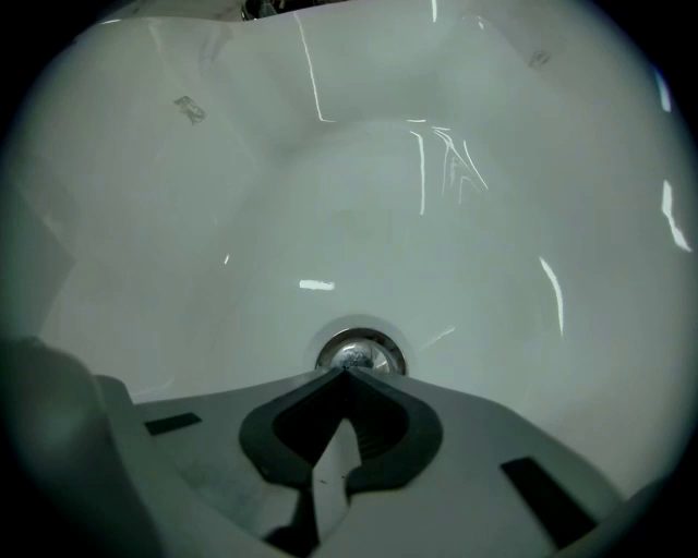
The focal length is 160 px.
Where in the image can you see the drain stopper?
[359,354]

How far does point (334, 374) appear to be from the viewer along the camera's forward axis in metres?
0.095

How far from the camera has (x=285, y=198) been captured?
30.0 cm

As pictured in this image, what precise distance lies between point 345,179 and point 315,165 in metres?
0.084

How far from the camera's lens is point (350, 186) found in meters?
0.297

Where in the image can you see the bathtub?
(468, 252)

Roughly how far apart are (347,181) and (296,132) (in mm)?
237

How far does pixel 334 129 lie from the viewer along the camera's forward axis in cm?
33.8

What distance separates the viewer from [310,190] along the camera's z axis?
11.88 inches

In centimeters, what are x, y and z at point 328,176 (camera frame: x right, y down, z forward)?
(-4.4, -22.1, 30.6)

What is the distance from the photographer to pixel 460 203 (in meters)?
0.276

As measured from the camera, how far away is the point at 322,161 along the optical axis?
1.032 ft

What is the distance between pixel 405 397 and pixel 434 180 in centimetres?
37.1

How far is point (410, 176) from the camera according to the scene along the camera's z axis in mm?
290

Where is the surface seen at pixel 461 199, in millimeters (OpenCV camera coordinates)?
(226, -168, 278)
